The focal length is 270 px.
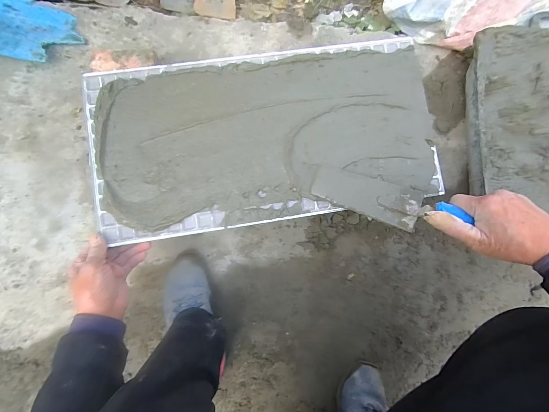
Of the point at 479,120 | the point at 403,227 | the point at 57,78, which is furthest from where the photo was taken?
the point at 57,78

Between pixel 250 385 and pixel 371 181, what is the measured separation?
0.506 metres

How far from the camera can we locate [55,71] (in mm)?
570

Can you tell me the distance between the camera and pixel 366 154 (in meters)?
0.461

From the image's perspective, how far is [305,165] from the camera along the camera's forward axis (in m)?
0.457

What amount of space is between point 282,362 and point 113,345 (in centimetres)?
36.4

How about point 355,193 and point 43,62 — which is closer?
point 355,193

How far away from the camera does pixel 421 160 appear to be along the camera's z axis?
47.4 centimetres

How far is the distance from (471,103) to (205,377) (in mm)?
688

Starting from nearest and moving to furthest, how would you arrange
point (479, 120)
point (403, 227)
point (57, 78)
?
1. point (403, 227)
2. point (479, 120)
3. point (57, 78)

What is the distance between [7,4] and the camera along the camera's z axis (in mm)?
560

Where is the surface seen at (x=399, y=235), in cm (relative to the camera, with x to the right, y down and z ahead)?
(28.4, 6.7, 60.4)

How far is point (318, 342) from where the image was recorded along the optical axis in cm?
58.2

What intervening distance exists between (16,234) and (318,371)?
2.310 feet

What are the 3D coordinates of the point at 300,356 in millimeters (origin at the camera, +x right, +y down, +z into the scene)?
(57, 332, 586)

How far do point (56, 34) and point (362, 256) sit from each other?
811 mm

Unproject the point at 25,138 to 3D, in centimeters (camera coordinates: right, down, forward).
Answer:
(-52.5, -14.2, 56.0)

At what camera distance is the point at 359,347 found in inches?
23.04

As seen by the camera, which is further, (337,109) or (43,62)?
(43,62)

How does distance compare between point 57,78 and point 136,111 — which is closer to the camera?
point 136,111

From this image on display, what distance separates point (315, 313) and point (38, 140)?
69.4 cm

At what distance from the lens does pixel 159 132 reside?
1.478ft

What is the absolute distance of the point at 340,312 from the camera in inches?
22.99
